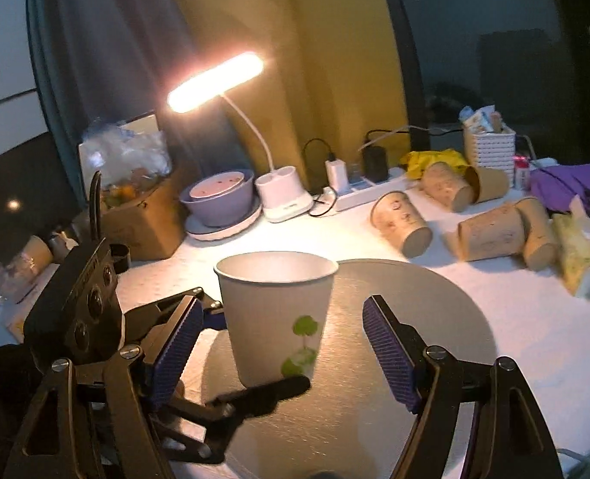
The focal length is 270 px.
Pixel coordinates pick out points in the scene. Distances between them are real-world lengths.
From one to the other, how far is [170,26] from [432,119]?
65.5cm

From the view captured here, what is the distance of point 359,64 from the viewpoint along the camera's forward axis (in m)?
0.406

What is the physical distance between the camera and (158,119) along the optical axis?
0.536m

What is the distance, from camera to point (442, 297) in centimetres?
27.6

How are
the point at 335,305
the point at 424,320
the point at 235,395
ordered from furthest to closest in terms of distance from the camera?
the point at 335,305 → the point at 424,320 → the point at 235,395

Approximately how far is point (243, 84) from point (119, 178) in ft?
1.132

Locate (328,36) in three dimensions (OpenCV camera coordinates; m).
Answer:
(0.066, -0.367, 0.378)

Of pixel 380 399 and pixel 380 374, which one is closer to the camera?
pixel 380 399

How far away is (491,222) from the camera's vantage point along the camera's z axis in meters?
0.269

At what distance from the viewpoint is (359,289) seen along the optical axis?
1.078 feet

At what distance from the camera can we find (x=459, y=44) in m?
0.475

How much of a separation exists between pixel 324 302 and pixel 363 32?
47.2cm

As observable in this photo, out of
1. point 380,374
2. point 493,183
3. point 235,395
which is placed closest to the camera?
point 235,395

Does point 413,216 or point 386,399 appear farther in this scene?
point 413,216

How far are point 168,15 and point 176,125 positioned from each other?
0.276m

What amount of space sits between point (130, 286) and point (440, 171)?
2.047 feet

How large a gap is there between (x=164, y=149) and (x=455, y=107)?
76.1 centimetres

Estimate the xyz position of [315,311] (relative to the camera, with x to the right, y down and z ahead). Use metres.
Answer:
(0.010, 0.037, 0.133)

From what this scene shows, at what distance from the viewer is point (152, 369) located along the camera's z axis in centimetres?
6.7

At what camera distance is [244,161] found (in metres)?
0.567

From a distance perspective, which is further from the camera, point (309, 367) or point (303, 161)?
point (303, 161)

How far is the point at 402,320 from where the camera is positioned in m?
0.268

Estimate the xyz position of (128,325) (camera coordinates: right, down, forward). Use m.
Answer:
(-0.129, 0.069, 0.172)
